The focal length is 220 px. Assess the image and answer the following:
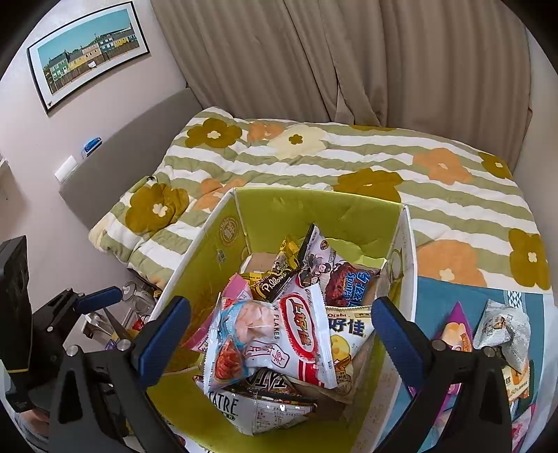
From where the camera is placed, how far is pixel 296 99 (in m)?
1.134

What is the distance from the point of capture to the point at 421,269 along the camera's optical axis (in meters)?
0.476

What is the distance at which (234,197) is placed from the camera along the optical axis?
32.7 centimetres

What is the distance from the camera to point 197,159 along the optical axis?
911 millimetres

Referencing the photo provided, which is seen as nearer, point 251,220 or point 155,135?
point 251,220

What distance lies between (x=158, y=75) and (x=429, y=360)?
5.393 ft

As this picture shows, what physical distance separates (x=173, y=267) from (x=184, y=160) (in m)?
0.564

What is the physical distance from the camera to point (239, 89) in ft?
3.851

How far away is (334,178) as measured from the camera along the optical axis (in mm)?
756

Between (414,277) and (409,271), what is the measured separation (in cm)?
1.6

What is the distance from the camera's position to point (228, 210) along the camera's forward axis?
1.061 feet

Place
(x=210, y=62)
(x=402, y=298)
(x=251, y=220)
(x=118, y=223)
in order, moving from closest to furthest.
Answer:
(x=402, y=298) < (x=251, y=220) < (x=118, y=223) < (x=210, y=62)

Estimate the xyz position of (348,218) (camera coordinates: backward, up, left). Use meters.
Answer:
(-0.284, 0.027, -0.093)

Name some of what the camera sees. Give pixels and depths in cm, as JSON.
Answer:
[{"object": "green-lined cardboard box", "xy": [209, 265], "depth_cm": 29.8}, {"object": "green-striped flowered quilt", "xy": [348, 156], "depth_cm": 82.9}]

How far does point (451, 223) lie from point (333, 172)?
18.87 inches

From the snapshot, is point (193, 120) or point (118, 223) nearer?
point (118, 223)

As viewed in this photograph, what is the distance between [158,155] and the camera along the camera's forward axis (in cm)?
101.7

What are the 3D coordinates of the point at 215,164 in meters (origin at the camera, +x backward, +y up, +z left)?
(-0.913, 0.340, 0.298)
